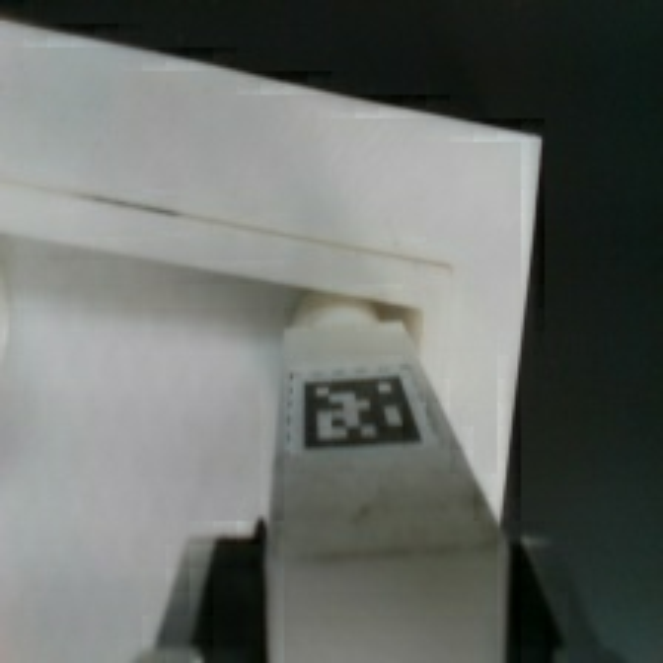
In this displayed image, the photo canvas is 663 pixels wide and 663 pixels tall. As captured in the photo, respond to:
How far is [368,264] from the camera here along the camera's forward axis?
0.403 feet

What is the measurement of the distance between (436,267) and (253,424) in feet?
0.221

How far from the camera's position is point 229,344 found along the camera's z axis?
150 millimetres

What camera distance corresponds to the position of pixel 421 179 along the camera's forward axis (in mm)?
121

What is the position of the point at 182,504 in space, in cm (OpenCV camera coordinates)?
(-5.1, 3.3, 15.5)

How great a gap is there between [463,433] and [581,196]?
2.53 inches

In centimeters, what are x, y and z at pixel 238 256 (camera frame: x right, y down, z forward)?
(-2.5, -1.0, 12.0)

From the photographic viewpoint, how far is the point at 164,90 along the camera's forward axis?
0.113 metres

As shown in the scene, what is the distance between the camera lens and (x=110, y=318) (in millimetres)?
146

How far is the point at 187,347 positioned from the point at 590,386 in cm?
13.5

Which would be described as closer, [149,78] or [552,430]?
[149,78]

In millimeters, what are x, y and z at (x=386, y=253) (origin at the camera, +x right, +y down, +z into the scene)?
(13, -11, 123)

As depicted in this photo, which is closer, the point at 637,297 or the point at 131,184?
the point at 131,184

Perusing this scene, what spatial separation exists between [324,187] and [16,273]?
97 mm

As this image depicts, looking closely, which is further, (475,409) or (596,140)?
(596,140)

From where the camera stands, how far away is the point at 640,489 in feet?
0.551

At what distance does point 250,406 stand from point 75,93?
2.77 inches

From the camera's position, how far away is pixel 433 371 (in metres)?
0.128

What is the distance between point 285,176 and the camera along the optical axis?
0.118 metres

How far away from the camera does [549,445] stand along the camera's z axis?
0.535ft

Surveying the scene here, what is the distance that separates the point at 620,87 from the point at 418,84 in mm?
65
